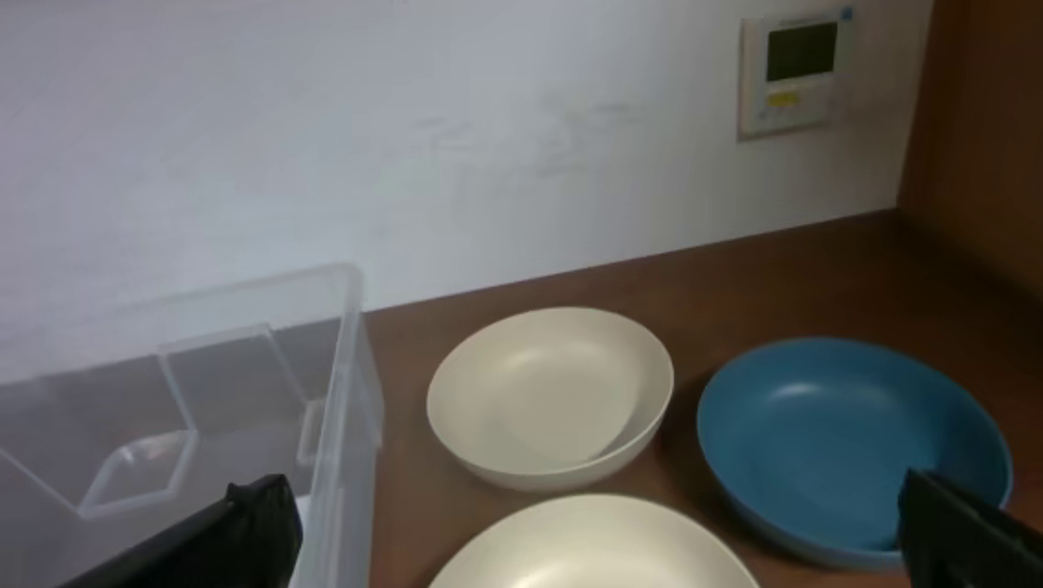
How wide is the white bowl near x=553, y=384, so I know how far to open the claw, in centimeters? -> 19.4
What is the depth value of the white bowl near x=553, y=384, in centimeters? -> 55.6
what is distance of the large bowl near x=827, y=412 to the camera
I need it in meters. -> 0.493
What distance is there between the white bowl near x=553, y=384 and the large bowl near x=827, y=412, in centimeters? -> 23.9
